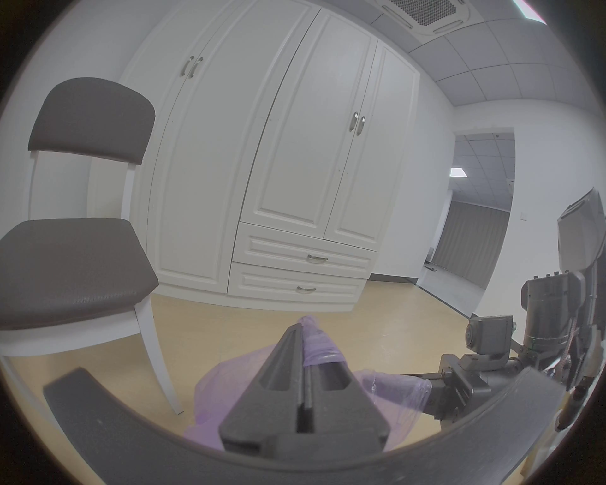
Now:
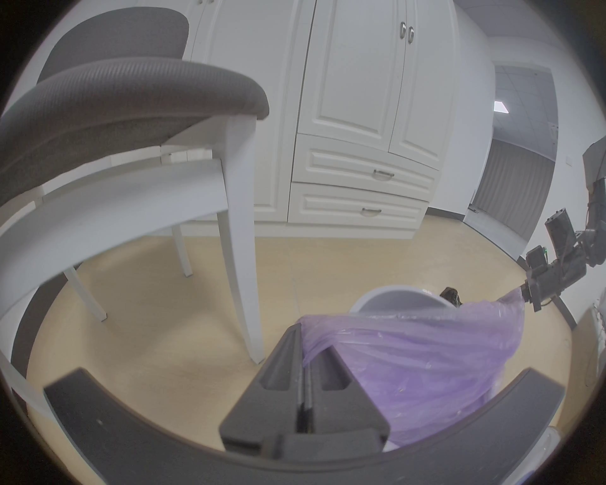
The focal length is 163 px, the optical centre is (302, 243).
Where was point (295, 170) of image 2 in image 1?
[235, 253]
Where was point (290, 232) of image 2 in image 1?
[230, 302]
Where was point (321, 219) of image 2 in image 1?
[258, 294]
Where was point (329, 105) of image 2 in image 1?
[270, 199]
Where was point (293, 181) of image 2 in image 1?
[233, 261]
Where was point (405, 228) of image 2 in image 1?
[342, 302]
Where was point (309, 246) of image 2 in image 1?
[245, 318]
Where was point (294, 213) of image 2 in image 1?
[233, 287]
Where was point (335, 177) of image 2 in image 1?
[271, 260]
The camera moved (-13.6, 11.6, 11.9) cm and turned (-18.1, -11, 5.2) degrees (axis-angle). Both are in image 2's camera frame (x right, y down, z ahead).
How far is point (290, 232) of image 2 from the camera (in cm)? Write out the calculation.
In image 1: (230, 302)
Lens distortion: too large to triangulate
Estimated depth ~ 76.1 cm
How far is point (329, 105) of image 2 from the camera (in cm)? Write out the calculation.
In image 1: (270, 199)
Lens distortion: too large to triangulate
Estimated depth ~ 47.5 cm
